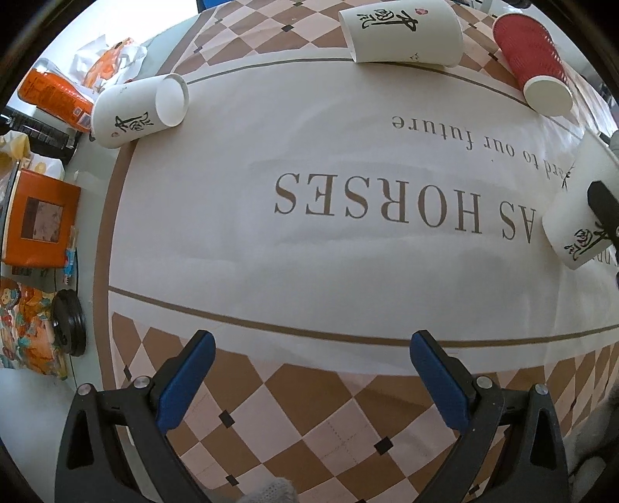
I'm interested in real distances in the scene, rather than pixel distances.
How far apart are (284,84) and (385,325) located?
7.89 inches

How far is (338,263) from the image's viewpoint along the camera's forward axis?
0.469 ft

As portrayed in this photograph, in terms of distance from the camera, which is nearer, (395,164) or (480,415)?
(480,415)

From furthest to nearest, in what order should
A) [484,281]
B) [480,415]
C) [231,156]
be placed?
[231,156] → [484,281] → [480,415]

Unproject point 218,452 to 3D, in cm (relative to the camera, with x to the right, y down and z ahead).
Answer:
(-8.1, 16.6, 14.7)

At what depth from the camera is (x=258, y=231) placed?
0.499ft

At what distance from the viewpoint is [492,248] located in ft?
0.417

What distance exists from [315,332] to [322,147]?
4.80 inches

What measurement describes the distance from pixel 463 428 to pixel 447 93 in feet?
0.733

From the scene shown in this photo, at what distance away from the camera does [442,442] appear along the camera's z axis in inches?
4.77

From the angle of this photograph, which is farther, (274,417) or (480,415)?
(274,417)

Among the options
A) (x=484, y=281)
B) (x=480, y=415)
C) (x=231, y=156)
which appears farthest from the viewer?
(x=231, y=156)

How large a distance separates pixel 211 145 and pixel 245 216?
0.243 feet

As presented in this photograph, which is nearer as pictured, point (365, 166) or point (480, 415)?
point (480, 415)

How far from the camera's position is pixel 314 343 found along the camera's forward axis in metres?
0.142

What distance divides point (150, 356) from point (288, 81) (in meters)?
0.265

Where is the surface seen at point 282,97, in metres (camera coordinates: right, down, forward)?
(-0.022, -0.133, 0.157)

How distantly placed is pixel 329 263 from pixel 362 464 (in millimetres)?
156

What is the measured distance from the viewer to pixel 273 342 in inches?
5.75

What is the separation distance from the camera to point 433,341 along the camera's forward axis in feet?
0.311

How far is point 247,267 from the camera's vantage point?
15.2cm

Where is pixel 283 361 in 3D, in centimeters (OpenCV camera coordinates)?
(-1.8, 6.4, 14.4)

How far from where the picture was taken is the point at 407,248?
13.7 centimetres
